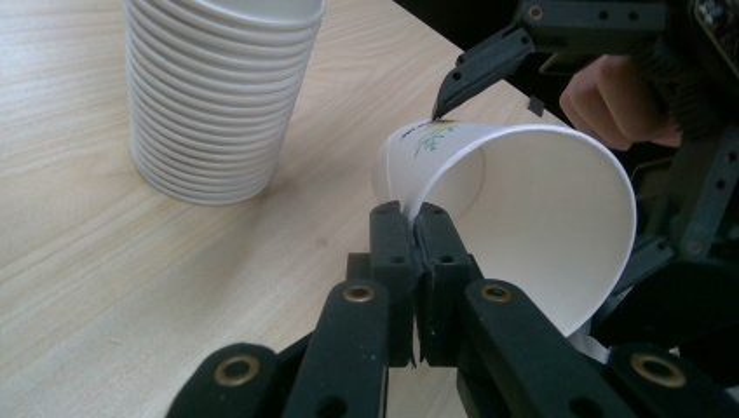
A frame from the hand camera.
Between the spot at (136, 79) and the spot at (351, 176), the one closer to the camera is the spot at (136, 79).
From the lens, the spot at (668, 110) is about 157 mm away.
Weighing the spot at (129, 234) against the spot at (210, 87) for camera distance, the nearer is the spot at (210, 87).
